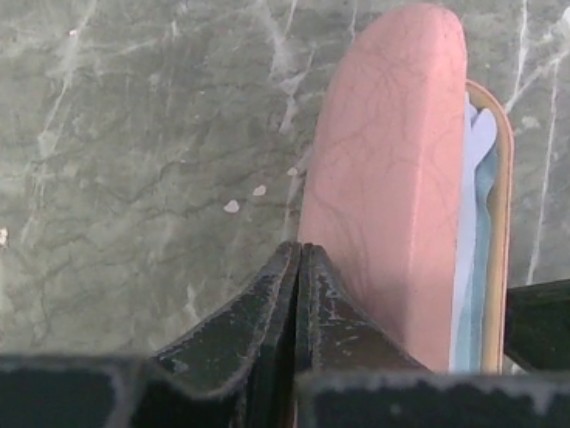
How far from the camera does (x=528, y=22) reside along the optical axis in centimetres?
24.7

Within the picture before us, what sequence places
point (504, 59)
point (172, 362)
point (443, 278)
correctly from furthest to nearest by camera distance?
point (504, 59), point (443, 278), point (172, 362)

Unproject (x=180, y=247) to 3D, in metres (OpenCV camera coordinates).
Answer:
(-0.032, 0.010, 0.189)

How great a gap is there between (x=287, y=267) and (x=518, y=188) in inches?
5.79

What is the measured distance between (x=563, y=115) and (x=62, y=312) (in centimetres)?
20.8

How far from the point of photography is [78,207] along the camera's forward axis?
180 mm

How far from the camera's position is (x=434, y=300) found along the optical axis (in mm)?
131

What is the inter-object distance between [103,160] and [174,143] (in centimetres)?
2.2

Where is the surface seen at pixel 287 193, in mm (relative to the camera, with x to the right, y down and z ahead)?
(1, -7, 203)

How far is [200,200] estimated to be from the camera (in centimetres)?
19.3

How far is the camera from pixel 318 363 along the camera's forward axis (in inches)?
3.12

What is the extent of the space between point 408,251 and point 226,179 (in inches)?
3.28

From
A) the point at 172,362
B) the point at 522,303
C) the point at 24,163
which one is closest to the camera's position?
the point at 172,362

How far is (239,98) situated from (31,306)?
8.8 centimetres

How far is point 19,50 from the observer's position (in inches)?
6.96

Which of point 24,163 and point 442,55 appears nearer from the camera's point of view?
point 442,55

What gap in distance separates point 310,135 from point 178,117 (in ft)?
0.148

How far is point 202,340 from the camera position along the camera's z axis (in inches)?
3.52

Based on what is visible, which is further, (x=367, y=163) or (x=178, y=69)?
(x=178, y=69)

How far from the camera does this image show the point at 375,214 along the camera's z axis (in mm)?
134

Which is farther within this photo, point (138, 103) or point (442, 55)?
point (138, 103)

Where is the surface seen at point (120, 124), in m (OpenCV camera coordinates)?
(-0.049, -0.027, 0.185)

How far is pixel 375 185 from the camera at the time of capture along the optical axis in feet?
0.447
